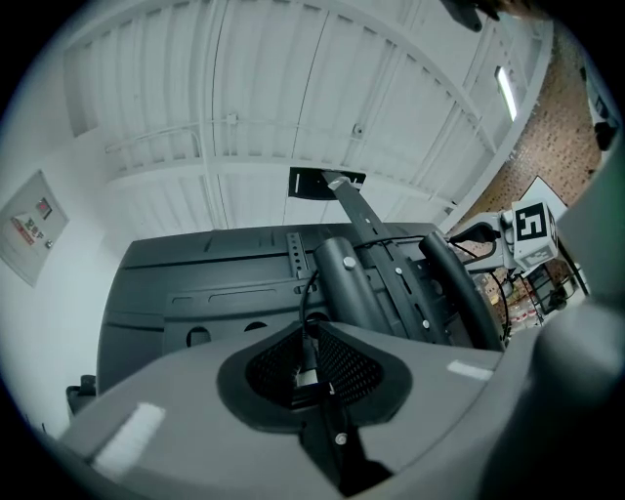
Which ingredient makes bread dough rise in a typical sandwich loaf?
Yeast

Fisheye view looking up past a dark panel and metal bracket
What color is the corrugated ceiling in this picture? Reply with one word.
White

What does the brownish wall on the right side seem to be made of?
It seems to be made of brick.

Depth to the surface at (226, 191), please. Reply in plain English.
I'd say 142 centimeters.

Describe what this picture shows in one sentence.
A fisheye camera looks up at the back of a large dark panel on a metal stand, with a robot arm part bearing a black-and-white marker to the right and a ribbed roof overhead.

